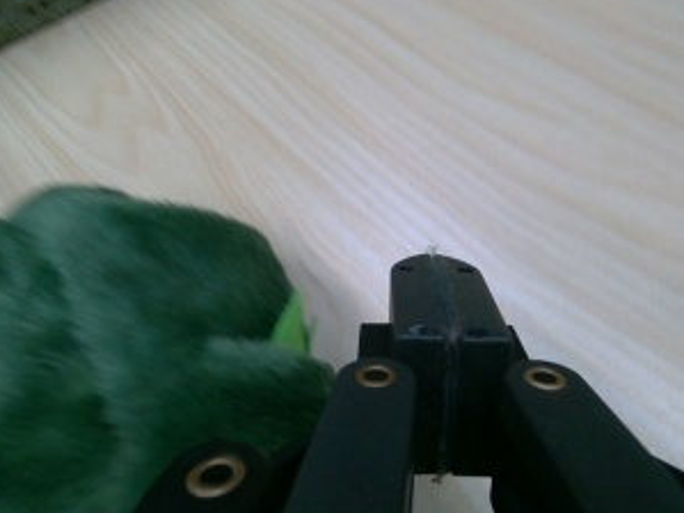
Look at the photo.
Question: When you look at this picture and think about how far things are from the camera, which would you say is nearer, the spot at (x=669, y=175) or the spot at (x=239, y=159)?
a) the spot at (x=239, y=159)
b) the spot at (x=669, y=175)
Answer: b) the spot at (x=669, y=175)

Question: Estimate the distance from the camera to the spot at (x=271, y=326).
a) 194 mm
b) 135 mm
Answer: b) 135 mm

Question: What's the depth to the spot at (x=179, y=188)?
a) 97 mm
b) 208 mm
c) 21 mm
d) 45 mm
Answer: b) 208 mm

